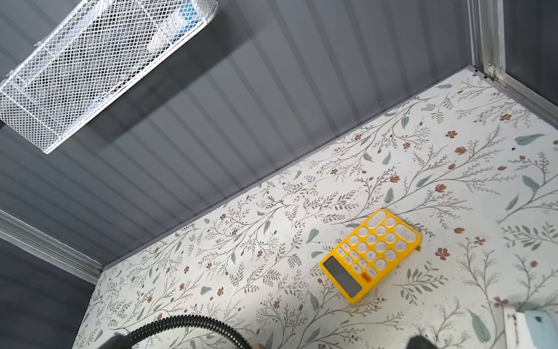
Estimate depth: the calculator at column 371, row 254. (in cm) I'd estimate 42 centimeters.
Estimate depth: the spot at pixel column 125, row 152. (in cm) I'd estimate 66 centimeters.
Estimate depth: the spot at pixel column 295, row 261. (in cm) I'd estimate 50 centimeters.
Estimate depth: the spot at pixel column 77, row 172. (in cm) I'd estimate 68 centimeters.
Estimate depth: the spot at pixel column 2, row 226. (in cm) I'd estimate 73 centimeters.
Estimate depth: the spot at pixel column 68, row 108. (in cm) I'd estimate 45 centimeters.
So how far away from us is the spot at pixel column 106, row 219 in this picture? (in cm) That's 79 centimeters.
